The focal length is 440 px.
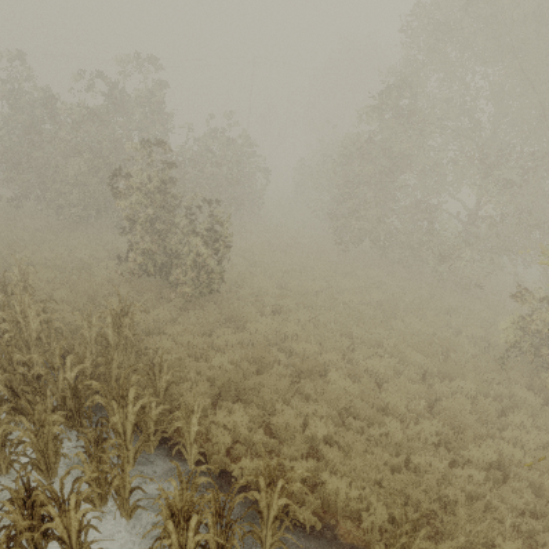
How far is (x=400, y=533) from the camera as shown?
514cm

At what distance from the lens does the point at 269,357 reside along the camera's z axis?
9908 millimetres

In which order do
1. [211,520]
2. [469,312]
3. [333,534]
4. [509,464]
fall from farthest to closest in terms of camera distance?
[469,312] > [509,464] > [333,534] > [211,520]

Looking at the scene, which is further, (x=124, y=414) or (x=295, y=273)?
(x=295, y=273)

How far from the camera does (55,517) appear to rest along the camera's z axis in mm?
4664

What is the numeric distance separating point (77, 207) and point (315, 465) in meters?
17.3

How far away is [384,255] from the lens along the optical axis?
21.1 m

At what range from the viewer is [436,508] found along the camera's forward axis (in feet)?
20.3

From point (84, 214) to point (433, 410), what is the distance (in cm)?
1706

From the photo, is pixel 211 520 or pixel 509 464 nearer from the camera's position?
pixel 211 520

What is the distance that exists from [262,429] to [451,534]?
11.2 ft

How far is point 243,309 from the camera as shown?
13.7 meters

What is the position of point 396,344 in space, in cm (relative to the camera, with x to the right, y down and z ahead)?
(313, 185, 1137)

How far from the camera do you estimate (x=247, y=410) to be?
821cm

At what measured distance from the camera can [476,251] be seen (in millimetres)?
16916

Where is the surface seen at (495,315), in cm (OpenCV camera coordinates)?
(749, 147, 1525)

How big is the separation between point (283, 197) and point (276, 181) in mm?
13228

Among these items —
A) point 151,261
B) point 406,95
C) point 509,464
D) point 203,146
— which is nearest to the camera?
point 509,464

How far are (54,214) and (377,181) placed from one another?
15388mm

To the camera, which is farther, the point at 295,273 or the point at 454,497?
the point at 295,273

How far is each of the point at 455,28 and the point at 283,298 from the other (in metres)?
11.9

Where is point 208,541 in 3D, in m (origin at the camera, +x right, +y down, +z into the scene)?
(-0.73, 2.98, 4.55)

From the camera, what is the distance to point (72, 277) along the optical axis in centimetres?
1456
